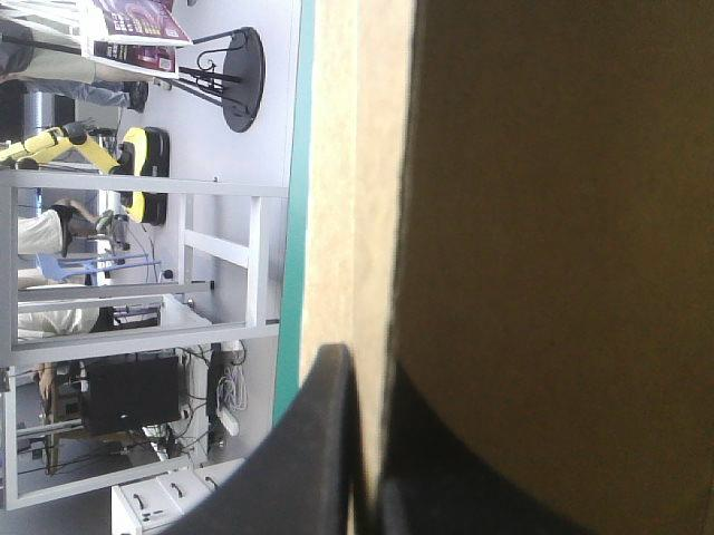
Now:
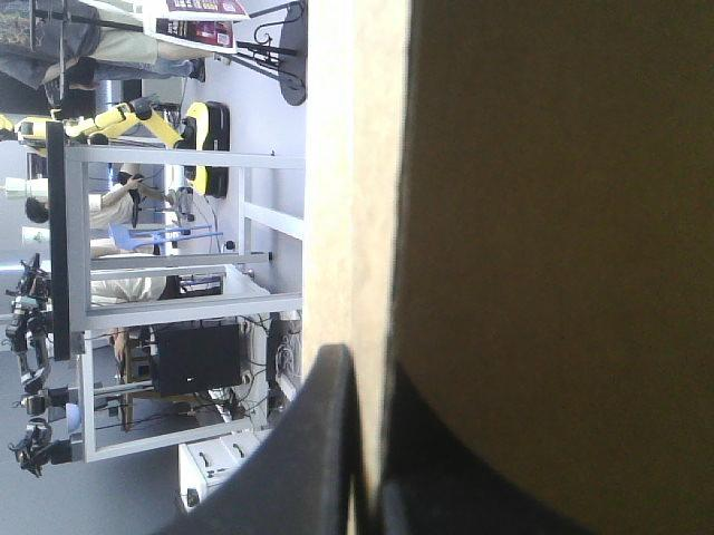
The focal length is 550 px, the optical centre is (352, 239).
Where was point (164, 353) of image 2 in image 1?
[95, 389]
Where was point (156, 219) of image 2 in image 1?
[88, 247]
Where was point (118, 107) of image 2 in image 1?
[50, 131]
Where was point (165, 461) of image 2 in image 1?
[94, 507]
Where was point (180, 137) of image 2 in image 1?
[116, 163]
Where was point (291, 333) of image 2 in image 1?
[234, 364]
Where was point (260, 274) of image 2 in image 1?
[201, 304]
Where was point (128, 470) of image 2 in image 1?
[53, 519]
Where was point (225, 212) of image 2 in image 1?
[164, 240]
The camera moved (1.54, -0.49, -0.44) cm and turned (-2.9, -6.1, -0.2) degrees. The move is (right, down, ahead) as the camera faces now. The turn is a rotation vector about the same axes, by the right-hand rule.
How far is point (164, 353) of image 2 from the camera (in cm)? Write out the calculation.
Match in image 1: (95, 389)
Lens distortion: small
Corrected for the turn = (95, 389) rotated by (2.9, 6.1, 0.2) degrees = (165, 353)
Disparity in x = 165 − 164 = 1 px, too small to triangulate
Depth by eye ≈ 307.4 cm
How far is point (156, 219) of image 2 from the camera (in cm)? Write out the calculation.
Match in image 1: (88, 247)
Lens distortion: small
Corrected for the turn = (88, 247) rotated by (2.9, 6.1, 0.2) degrees = (157, 219)
Disparity in x = 157 − 156 = 1 px, too small to triangulate
Depth by eye ≈ 423.7 cm
